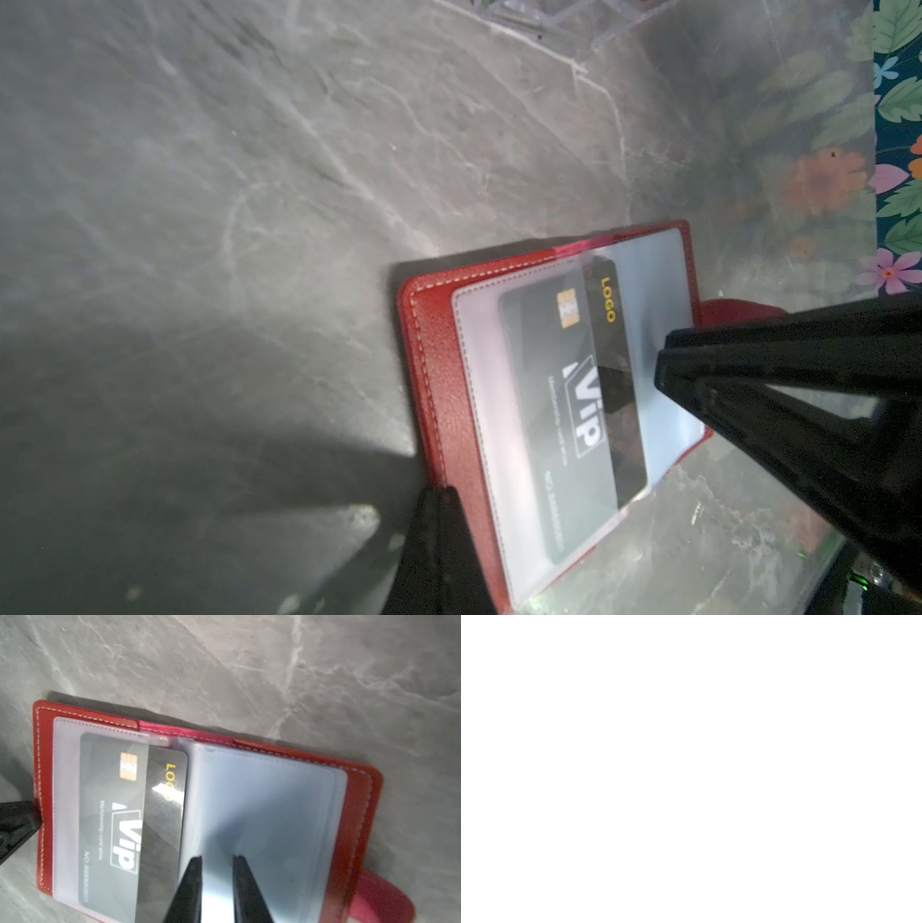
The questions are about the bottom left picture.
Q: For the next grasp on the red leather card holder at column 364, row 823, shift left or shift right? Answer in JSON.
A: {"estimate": "right"}
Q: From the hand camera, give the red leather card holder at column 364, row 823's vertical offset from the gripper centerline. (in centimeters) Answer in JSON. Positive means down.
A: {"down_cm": -1.9}
